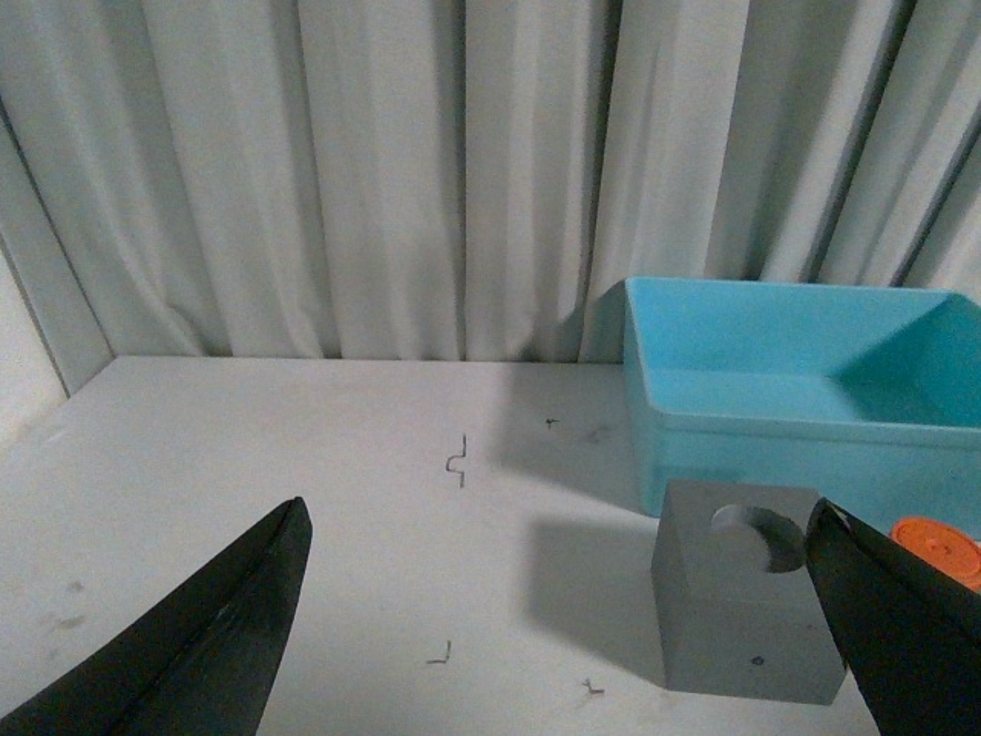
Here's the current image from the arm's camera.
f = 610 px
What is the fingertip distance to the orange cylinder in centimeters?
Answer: 34.0 centimetres.
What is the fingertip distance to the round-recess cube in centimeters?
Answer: 25.5 centimetres.
